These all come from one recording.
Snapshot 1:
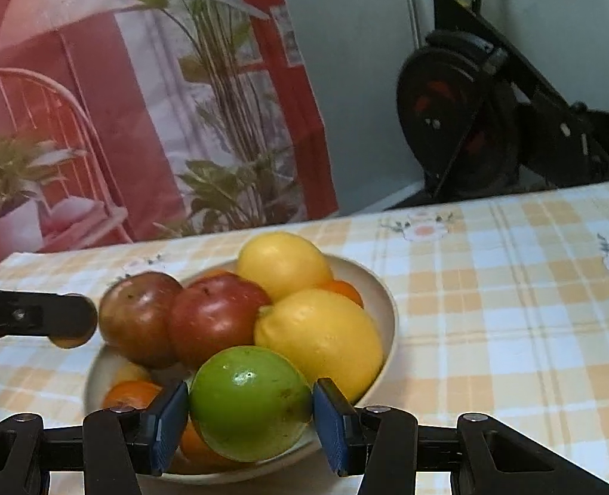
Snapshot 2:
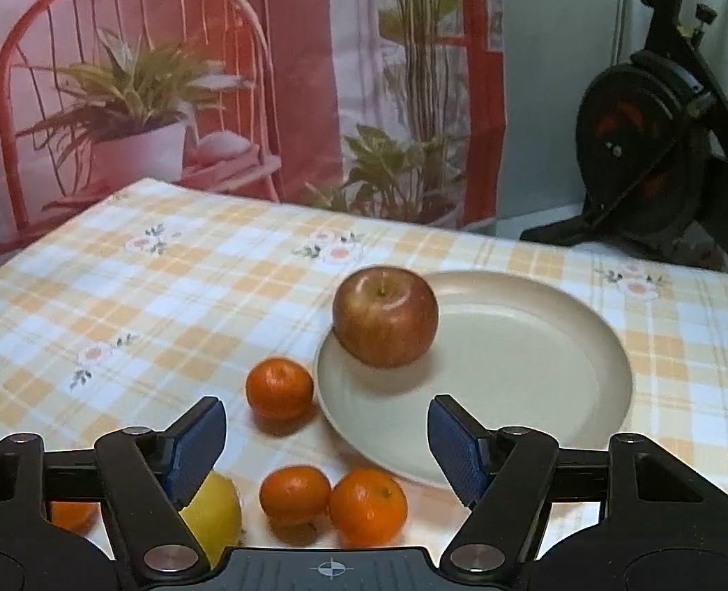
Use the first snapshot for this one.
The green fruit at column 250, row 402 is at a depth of 12.8 centimetres.
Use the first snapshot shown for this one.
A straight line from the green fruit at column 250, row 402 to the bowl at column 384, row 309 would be 14.0 centimetres long.
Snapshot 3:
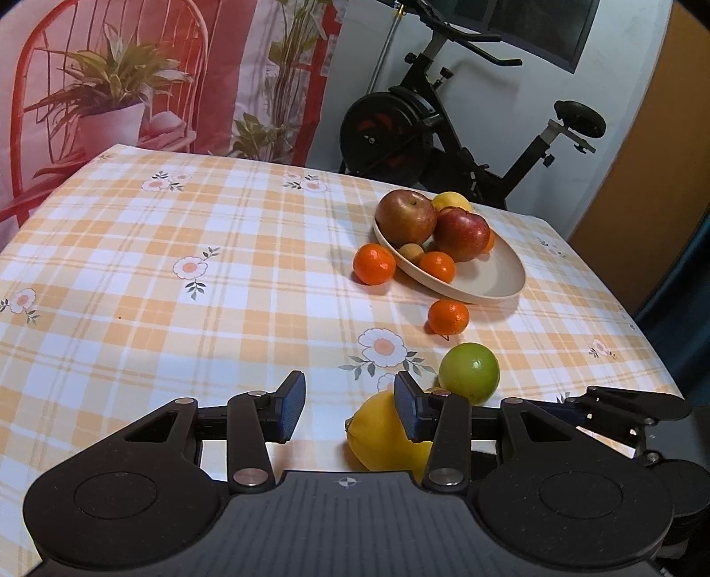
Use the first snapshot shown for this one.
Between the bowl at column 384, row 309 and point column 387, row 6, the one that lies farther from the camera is point column 387, row 6.
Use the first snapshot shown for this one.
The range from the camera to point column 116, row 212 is 76.4 centimetres.
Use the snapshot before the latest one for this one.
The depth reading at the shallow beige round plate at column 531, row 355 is 33.7 centimetres.
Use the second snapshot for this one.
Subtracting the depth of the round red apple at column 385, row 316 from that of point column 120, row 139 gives 35.3 centimetres.
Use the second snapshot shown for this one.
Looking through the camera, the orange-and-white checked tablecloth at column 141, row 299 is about 42.3 centimetres away.
